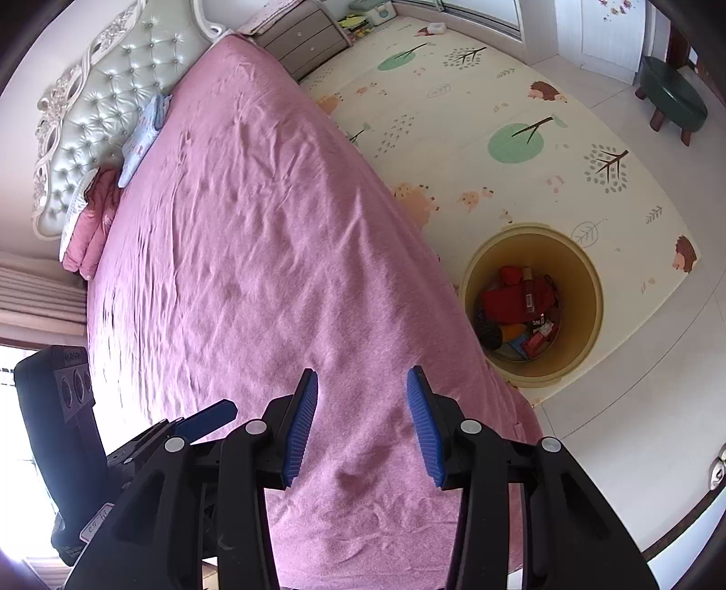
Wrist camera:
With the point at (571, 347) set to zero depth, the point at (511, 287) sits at 16.7 cm.
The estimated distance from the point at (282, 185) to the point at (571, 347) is 59.5 cm.
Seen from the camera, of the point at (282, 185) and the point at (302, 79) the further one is the point at (302, 79).
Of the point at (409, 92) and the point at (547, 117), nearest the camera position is the point at (547, 117).
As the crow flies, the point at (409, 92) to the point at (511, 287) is 89.4 cm.
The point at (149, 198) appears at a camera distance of 69.2 cm.
